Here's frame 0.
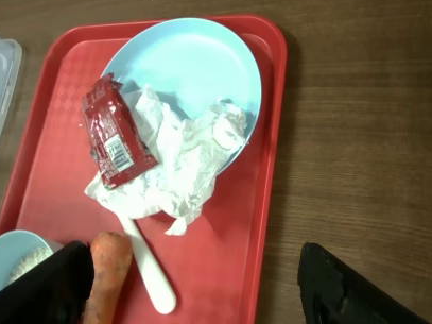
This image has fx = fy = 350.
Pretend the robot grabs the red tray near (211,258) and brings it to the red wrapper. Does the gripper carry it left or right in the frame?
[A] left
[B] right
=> [A]
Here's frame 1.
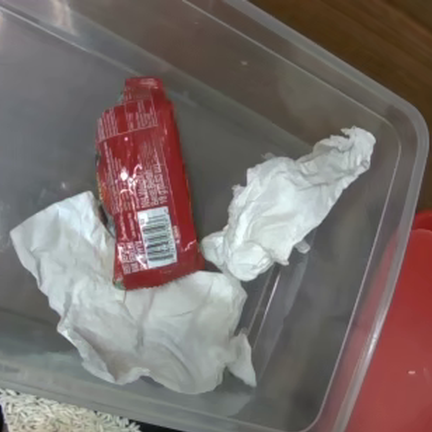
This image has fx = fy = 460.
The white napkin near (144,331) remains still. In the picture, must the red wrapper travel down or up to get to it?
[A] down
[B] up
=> [A]
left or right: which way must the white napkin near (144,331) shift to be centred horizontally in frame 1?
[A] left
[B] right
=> [B]
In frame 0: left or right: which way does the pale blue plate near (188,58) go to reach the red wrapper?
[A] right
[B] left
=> [B]
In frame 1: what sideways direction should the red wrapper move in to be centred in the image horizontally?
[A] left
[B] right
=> [B]
